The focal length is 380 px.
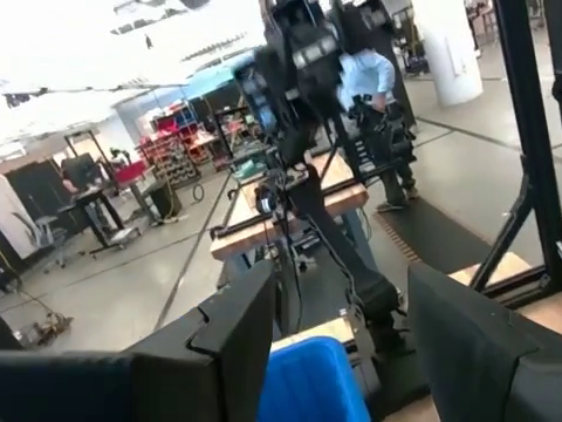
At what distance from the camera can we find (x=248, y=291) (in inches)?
3.30

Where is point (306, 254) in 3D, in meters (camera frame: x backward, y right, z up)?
(-3.089, 0.211, -0.359)

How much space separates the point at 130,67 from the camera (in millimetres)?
5623

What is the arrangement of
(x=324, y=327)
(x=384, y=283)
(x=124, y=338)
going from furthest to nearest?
(x=124, y=338) > (x=324, y=327) > (x=384, y=283)

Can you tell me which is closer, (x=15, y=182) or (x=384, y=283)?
(x=384, y=283)

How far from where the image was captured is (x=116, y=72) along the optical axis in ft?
18.493

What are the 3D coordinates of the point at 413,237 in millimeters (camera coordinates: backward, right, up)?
(-3067, 1107, -219)

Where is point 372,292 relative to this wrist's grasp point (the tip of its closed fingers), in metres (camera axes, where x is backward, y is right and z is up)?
(-0.606, 0.158, -0.136)

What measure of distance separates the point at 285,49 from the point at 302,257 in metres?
2.697

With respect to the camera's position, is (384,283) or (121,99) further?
(121,99)

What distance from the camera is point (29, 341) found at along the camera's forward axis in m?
4.106

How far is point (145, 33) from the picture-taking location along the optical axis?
5.490 m

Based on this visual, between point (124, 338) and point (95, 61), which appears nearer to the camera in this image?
point (124, 338)

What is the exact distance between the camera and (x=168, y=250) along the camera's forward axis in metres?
5.241

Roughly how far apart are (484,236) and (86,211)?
18.499 ft

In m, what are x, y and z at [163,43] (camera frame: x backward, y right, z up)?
(-5.552, -1.663, 2.377)

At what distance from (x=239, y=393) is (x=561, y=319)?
79.5 centimetres

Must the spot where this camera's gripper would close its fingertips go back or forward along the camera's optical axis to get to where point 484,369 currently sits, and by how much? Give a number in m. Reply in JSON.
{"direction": "back", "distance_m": 0.044}

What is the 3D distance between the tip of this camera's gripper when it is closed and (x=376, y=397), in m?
0.630

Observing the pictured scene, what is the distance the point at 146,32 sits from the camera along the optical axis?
549.3 centimetres

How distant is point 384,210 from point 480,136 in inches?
72.06

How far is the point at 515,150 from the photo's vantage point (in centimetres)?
375.1

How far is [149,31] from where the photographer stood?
5.491 meters

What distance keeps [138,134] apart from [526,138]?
613.0 centimetres

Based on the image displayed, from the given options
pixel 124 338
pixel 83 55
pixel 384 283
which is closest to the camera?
pixel 384 283

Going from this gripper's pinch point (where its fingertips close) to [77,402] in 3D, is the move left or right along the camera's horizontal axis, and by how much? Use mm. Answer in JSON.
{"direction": "left", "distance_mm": 39}

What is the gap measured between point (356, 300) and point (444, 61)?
18.536 ft
